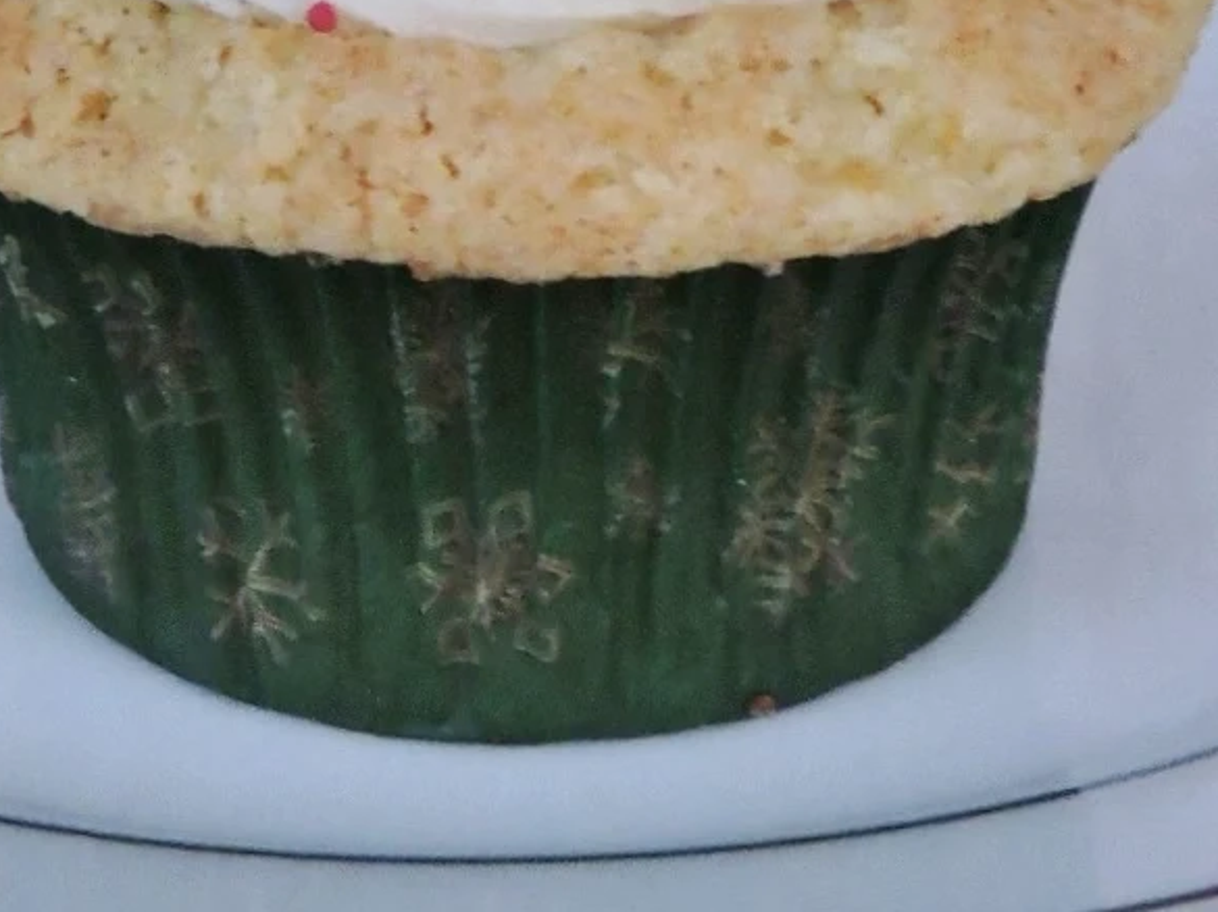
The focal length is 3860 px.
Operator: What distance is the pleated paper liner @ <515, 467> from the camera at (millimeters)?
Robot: 199
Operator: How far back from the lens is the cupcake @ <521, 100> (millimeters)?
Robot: 187
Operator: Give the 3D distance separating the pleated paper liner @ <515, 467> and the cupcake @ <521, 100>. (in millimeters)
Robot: 23
